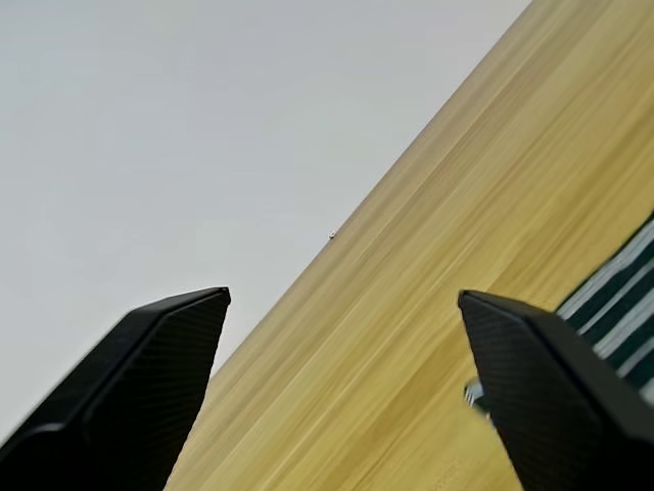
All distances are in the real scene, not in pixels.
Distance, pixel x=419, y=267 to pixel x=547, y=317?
33.3 centimetres

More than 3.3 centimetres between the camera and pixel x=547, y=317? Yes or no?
yes

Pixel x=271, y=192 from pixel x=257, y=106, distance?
16.4 centimetres

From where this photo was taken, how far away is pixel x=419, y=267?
39.3 centimetres

